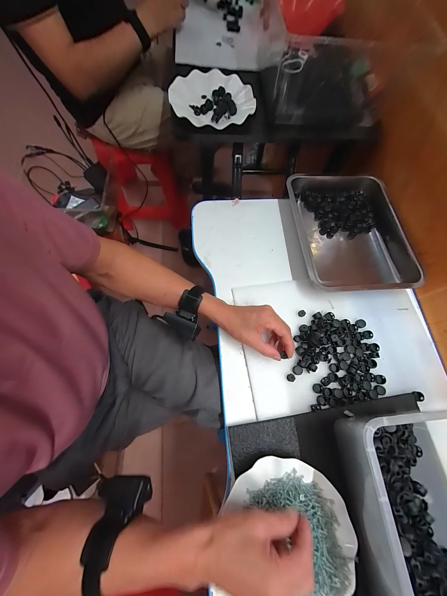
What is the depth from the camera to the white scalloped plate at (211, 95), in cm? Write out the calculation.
Edges: (168, 99), (256, 99)
Actual size parallel to the image plane ≈ 19.6 cm
Size in pixels = 256 − 168 = 88 px
Focal length ≈ 220 px
Depth = focal length × actual size / size in pixels = 220 × 19.6 / 88 = 49.0 cm
